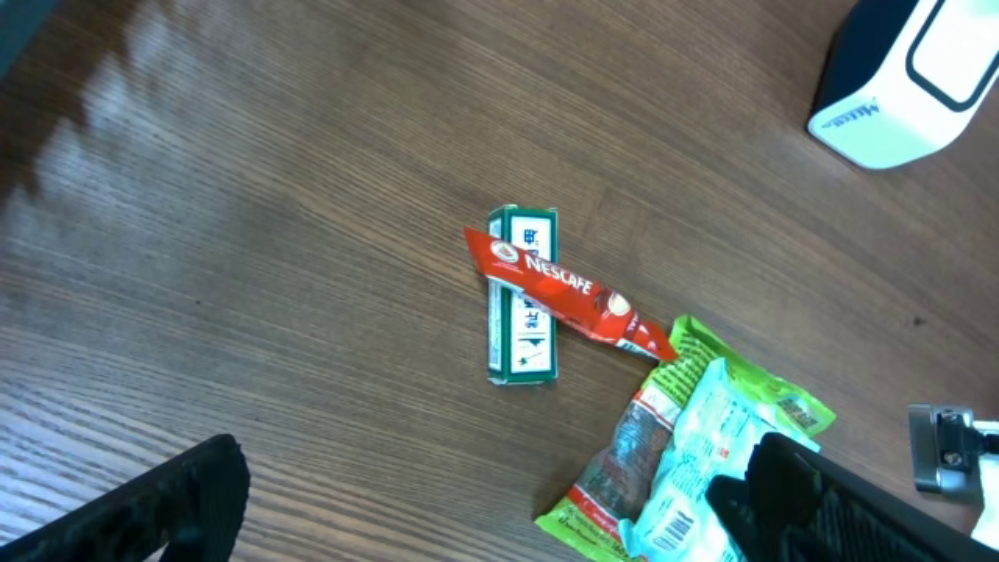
If you stood in front of the camera facing into its lens, which hand would be on the side of the snack packet @ (726, 420): left or right?
Answer: left
If this photo were flipped upside down, would the snack packet @ (726, 420) appear below the red coffee stick sachet @ (584, 303)?
Answer: no
